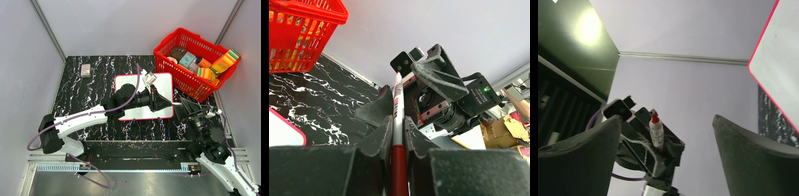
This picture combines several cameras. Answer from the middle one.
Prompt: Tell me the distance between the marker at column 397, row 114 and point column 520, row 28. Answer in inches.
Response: 22.9 in

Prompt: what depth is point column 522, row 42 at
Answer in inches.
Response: 20.9 in

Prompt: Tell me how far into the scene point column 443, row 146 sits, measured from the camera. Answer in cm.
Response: 69.4 cm

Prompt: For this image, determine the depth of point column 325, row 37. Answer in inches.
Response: 15.8 in

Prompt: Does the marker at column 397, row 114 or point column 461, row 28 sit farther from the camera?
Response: point column 461, row 28

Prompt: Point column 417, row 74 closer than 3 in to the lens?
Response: no

